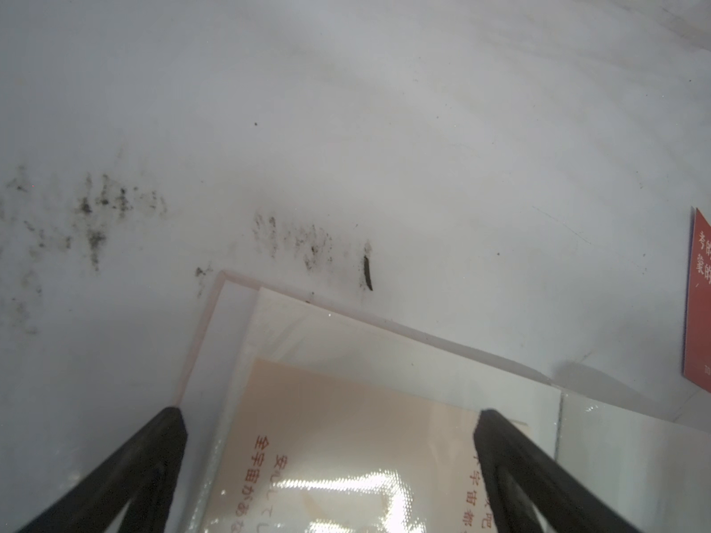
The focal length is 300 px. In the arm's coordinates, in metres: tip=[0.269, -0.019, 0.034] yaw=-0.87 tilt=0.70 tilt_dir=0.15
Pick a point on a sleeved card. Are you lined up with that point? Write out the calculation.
Sleeved card: at (354, 439)
Spot straight below the gripper: (314, 404)
Offset right in the picture: about 0.017 m
Offset up in the picture: about -0.014 m
Picture right, in the arm's axes = (cos(yaw), sin(yaw)) = (cos(-0.87), sin(-0.87)) = (0.645, -0.764)
Picture up, in the arm's axes = (-sin(yaw), cos(yaw)) = (0.764, 0.645)
Move = offset right * picture right + offset up * picture up = 0.017 * (0.645, -0.764) + (-0.014) * (0.764, 0.645) = (0.000, -0.022) m
Target = tip + move = (0.269, -0.019) + (0.000, -0.022) = (0.269, -0.041) m
Distance to move = sqrt(0.000^2 + (-0.022)^2) = 0.022 m
Lined up (within 0.02 m)? 0.022 >= 0.02, so no
